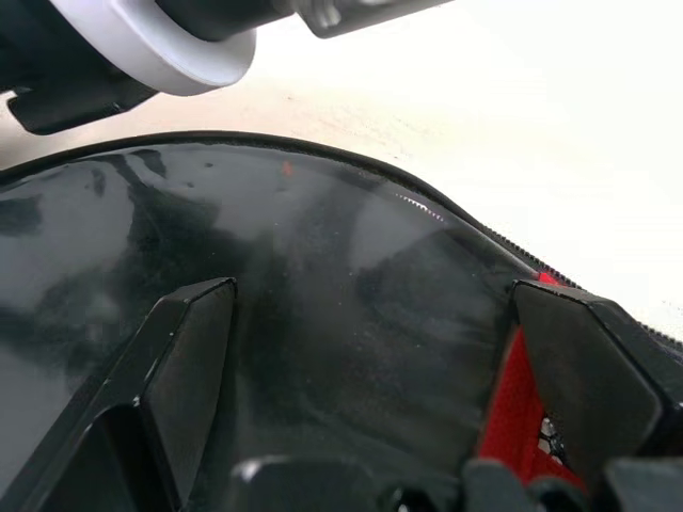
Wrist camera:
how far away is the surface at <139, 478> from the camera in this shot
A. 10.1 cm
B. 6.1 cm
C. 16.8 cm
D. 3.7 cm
B. 6.1 cm
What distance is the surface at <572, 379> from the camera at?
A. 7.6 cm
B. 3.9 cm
A. 7.6 cm
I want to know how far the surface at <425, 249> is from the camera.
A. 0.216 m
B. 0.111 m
B. 0.111 m
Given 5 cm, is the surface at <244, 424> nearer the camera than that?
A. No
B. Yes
A. No
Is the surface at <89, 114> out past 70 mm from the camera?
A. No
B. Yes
B. Yes
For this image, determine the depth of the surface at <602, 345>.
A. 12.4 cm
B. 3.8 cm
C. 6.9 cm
C. 6.9 cm
